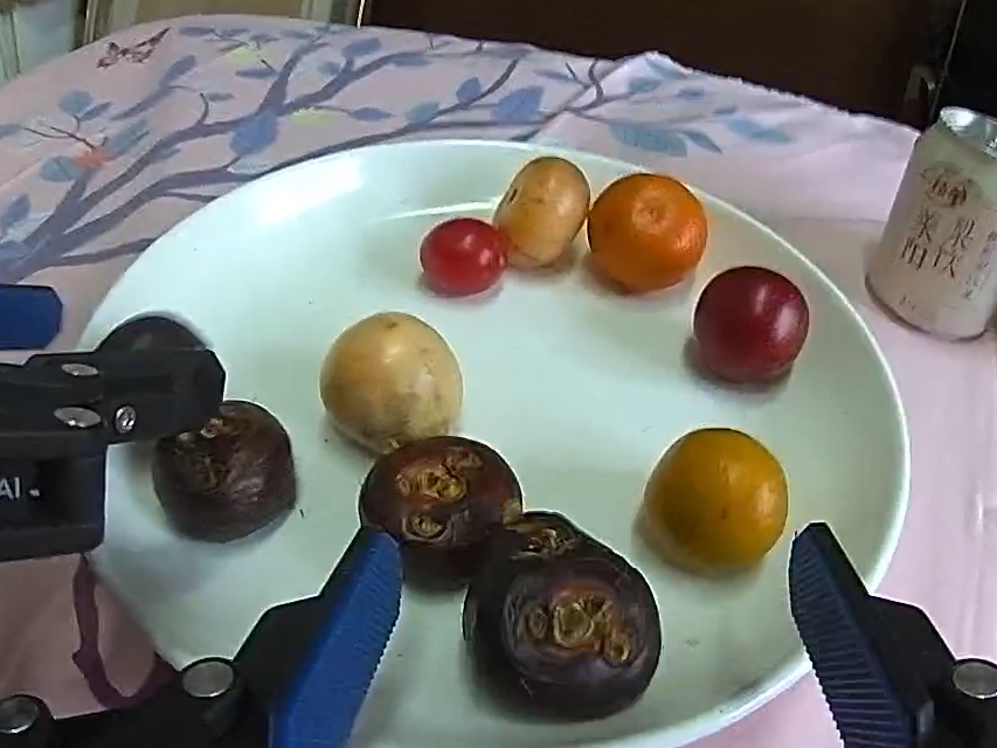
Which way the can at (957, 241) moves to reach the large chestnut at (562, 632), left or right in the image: left.
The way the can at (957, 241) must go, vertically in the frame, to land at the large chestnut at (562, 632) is down.
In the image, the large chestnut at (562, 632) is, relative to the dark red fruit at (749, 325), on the left.
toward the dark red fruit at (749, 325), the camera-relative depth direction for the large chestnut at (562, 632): farther
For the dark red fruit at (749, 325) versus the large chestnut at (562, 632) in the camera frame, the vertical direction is up.
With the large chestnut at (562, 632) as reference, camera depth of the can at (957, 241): farther.
